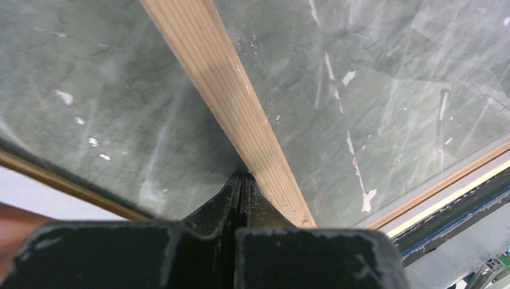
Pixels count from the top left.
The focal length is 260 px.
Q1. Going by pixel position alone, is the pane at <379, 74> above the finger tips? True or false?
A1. true

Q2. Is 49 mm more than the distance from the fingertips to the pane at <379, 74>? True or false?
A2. false

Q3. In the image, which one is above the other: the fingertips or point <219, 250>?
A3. the fingertips

